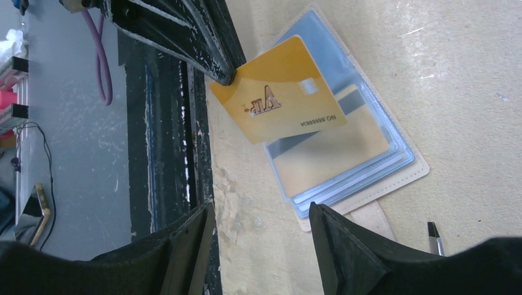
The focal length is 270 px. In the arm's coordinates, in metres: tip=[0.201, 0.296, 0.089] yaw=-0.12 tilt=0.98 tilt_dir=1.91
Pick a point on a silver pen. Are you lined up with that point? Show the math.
Silver pen: pixel (436, 241)
Where the gripper would land, going straight down: (310, 187)
Offset right in the picture: about 0.082 m
Offset up in the picture: about -0.029 m
Picture right, in the arm's axes = (cos(yaw), sin(yaw)) = (cos(-0.12), sin(-0.12)) = (0.993, -0.120)
Picture up, in the arm's axes = (-sin(yaw), cos(yaw)) = (0.120, 0.993)
Move = offset right * picture right + offset up * picture up = 0.082 * (0.993, -0.120) + (-0.029) * (0.120, 0.993) = (0.078, -0.039) m
Target = tip + move = (0.201, 0.296) + (0.078, -0.039) = (0.279, 0.257) m
Distance to move = sqrt(0.078^2 + (-0.039)^2) = 0.087 m
Lined up (within 0.02 m)? 0.087 >= 0.02, so no
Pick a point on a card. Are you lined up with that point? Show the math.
Card: pixel (279, 104)
Where the gripper would land, going straight down: (310, 187)
Offset right in the picture: about 0.005 m, after correcting for the viewing angle (in raw pixels, the point is left of the landing spot)
Offset up in the picture: about 0.054 m
Picture right, in the arm's axes = (cos(yaw), sin(yaw)) = (cos(-0.12), sin(-0.12)) = (0.993, -0.120)
Picture up, in the arm's axes = (-sin(yaw), cos(yaw)) = (0.120, 0.993)
Move = offset right * picture right + offset up * picture up = 0.005 * (0.993, -0.120) + 0.054 * (0.120, 0.993) = (0.011, 0.053) m
Target = tip + move = (0.201, 0.296) + (0.011, 0.053) = (0.212, 0.349) m
Distance to move = sqrt(0.011^2 + 0.053^2) = 0.054 m
Lined up (within 0.02 m)? 0.054 >= 0.02, so no
